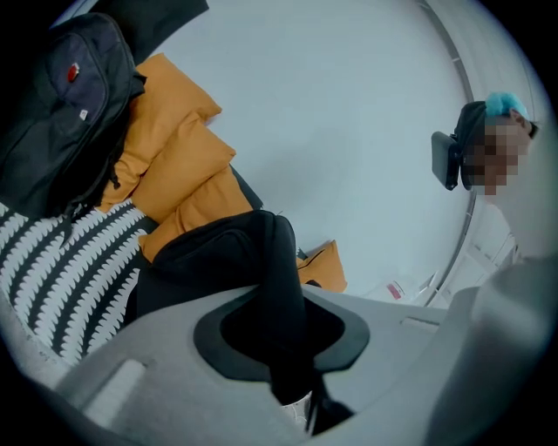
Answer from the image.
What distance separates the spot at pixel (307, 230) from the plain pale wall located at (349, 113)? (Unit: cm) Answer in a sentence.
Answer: It's about 66.0 cm.
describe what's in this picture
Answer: A tilted fisheye view of a room with dark bags and orange cushions on a black-and-white patterned surface against a pale wall, a dark gripper-like part at the bottom, and a person wearing a headset with a pixelated face at the right.
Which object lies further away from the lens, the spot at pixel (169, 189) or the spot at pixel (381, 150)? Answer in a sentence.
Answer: It would be the spot at pixel (381, 150).
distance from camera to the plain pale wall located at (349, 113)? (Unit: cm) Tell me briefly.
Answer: About 49.2 cm.
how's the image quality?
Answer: Slightly soft, with fisheye distortion and dark corners.
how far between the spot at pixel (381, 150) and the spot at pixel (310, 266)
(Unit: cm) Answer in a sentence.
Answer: It comes to 78.7 cm.
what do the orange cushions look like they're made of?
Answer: They look like soft padded fabric.
